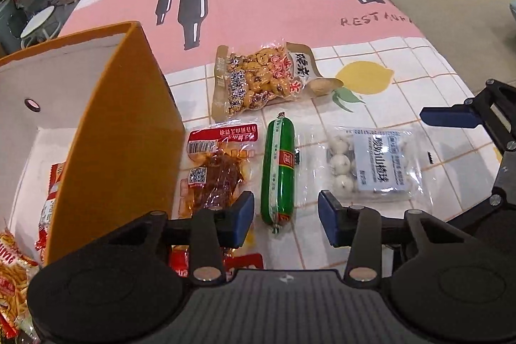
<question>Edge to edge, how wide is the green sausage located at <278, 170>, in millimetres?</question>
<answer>23 millimetres</answer>
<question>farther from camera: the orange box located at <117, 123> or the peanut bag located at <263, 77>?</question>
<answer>The peanut bag</answer>
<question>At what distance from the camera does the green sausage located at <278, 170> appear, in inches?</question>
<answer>7.1 inches</answer>
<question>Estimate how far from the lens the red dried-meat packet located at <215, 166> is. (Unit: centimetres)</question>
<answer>19.4 centimetres</answer>
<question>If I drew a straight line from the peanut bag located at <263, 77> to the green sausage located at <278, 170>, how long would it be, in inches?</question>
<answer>3.5 inches</answer>
